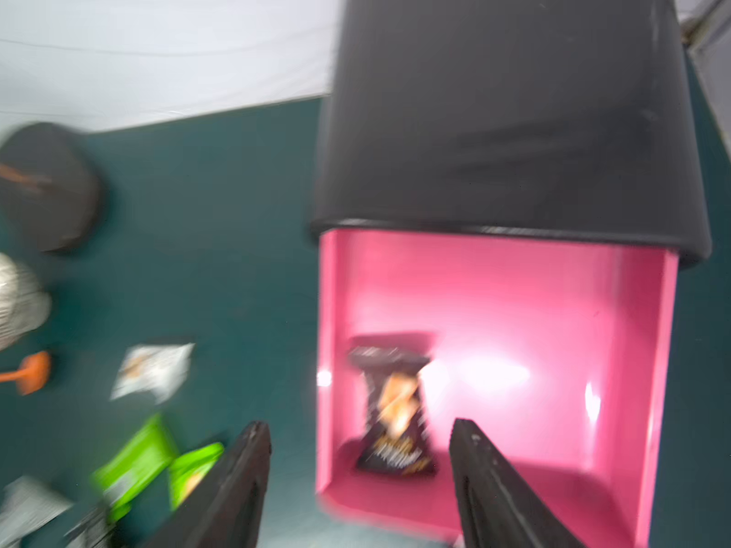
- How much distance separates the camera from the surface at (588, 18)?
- It's about 6.8 inches away.
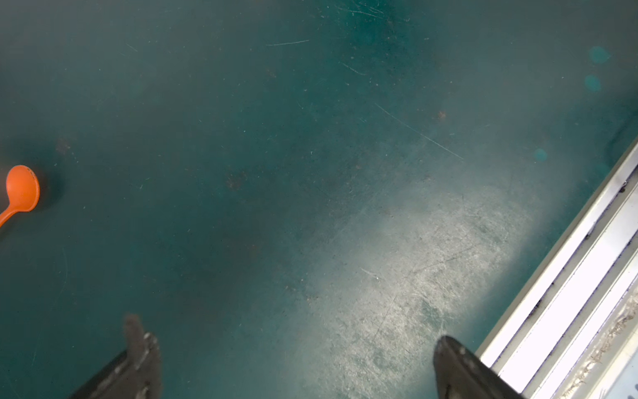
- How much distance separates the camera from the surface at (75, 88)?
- It's about 10.8 inches away.
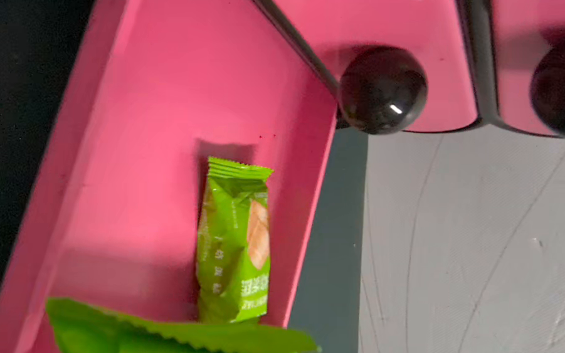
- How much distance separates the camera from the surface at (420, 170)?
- It's about 20.5 inches away.
